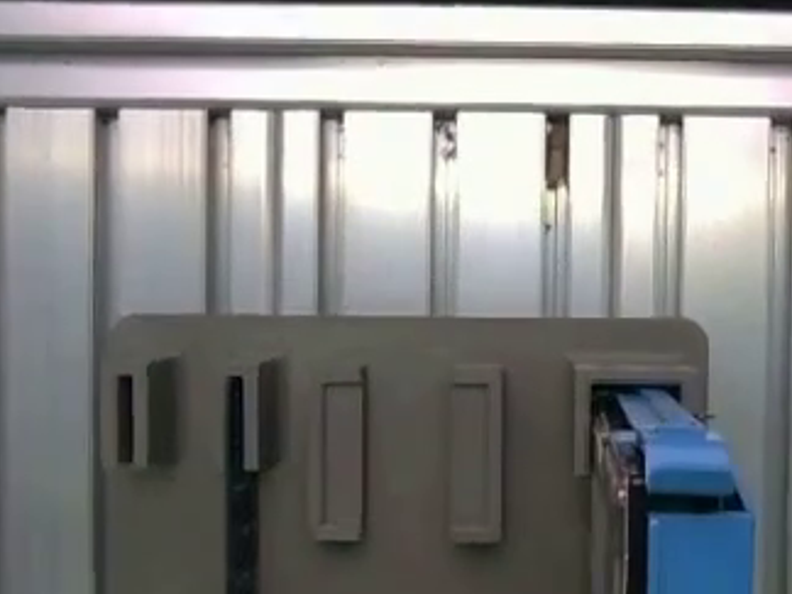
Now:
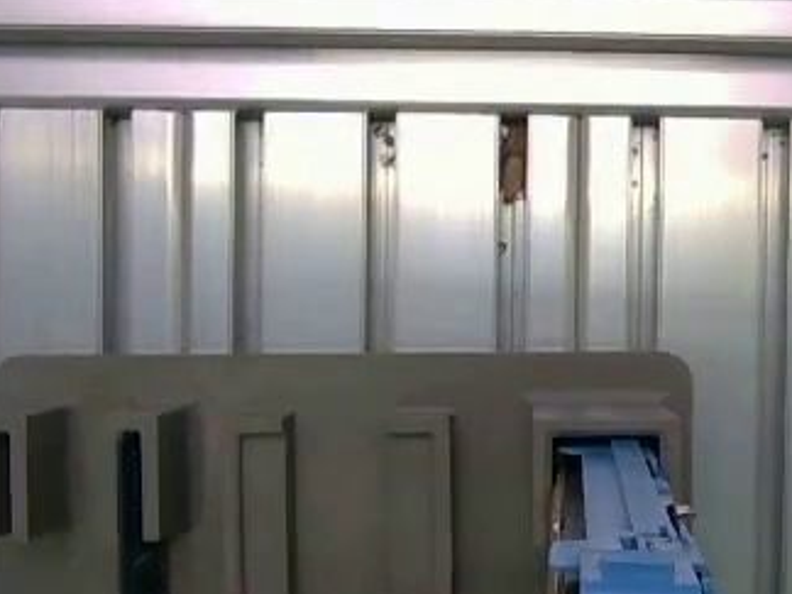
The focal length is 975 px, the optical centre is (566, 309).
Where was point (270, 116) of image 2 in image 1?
[349, 115]
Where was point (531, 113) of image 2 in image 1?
[572, 112]
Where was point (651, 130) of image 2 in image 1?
[675, 127]
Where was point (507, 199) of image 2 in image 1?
[550, 186]
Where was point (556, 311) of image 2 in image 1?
[593, 283]
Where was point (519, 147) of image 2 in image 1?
[561, 142]
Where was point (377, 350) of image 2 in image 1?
[441, 314]
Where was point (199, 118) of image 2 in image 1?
[288, 117]
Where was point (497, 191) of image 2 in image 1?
[543, 180]
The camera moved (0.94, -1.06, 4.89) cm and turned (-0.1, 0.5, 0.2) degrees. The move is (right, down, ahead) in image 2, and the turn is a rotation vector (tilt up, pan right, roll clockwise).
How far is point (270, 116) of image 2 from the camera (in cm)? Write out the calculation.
In image 1: (349, 115)
Lens distortion: small
Corrected for the turn = (349, 115) rotated by (0.1, -0.5, -0.2) degrees = (339, 114)
Disparity in x = 339 - 270 = 69 px
Pixels from centre = 339 - 566 = -227 px
Depth = (focal length · move right - pixels from centre · move ahead) / disparity = (975 · 0.94 - (-227) · 4.89) / 69 = (916.5 - (-1110.03)) / 69 = 2026.53 / 69 = 29.4 cm
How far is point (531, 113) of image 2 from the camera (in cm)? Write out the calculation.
In image 1: (572, 112)
Lens distortion: small
Corrected for the turn = (572, 112) rotated by (0.1, -0.5, -0.2) degrees = (563, 110)
Disparity in x = 563 - 531 = 32 px
Pixels from centre = 563 - 566 = -3 px
Depth = (focal length · move right - pixels from centre · move ahead) / disparity = (975 · 0.94 - (-3) · 4.89) / 32 = (916.5 - (-14.67)) / 32 = 931.17 / 32 = 29.1 cm
